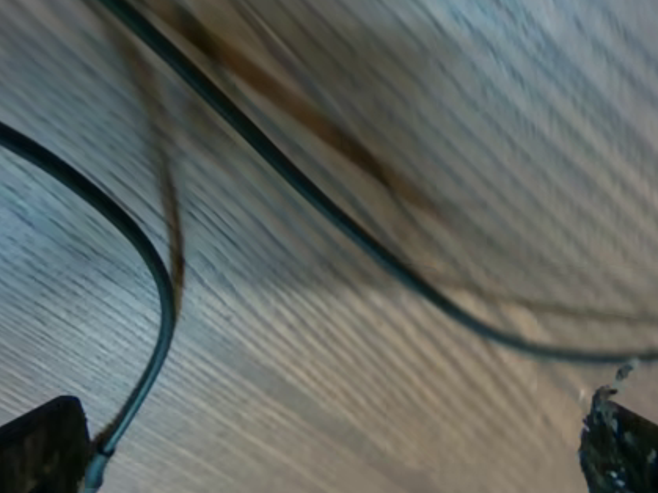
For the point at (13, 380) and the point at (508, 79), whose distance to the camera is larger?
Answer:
The point at (13, 380)
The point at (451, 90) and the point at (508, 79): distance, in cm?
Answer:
1.4 centimeters
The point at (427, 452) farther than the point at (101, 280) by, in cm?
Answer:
4.5 centimeters
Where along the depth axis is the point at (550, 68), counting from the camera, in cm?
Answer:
12.1 centimeters
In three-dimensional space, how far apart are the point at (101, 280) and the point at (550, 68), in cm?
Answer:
13.1 centimeters
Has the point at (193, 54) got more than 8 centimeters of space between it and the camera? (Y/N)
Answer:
Y
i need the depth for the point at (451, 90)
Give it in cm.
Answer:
12.2 centimeters
